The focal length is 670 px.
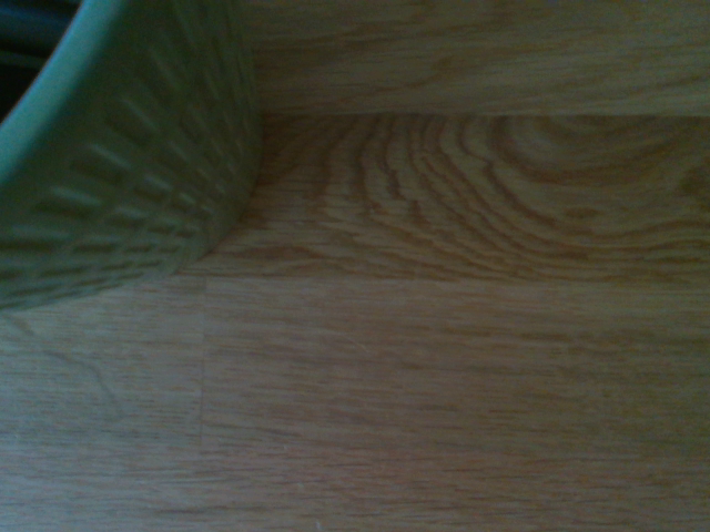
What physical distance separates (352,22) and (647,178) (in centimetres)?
10.5

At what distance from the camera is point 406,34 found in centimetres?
21.4

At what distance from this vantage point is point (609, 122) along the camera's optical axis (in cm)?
21.2

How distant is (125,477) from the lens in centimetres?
20.8

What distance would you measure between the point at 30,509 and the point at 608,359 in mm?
183

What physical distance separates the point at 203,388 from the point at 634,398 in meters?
0.132

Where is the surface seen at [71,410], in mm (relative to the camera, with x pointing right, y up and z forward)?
(-88, -47, 209)

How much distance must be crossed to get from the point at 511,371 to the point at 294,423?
6.9 cm

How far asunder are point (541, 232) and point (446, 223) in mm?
30

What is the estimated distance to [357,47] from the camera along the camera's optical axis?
214mm

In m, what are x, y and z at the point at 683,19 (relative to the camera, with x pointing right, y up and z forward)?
(0.103, 0.076, 0.214)

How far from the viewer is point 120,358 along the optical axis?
210 millimetres

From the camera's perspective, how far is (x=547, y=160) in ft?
0.696

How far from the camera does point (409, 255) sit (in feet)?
0.692

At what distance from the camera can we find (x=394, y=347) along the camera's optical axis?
210 millimetres

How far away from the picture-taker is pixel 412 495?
20.7 centimetres

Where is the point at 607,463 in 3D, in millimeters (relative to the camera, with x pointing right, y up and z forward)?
(76, -62, 207)

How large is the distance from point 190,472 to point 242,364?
1.43 inches
